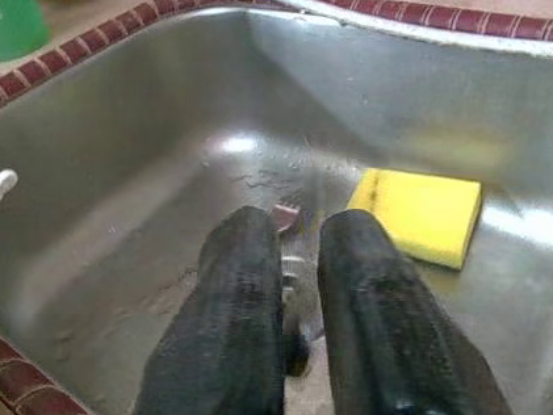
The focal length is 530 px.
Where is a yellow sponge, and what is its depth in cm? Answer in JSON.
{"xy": [427, 214], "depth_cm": 39.7}
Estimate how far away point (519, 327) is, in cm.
34.9
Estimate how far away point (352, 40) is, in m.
0.389
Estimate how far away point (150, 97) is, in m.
0.468
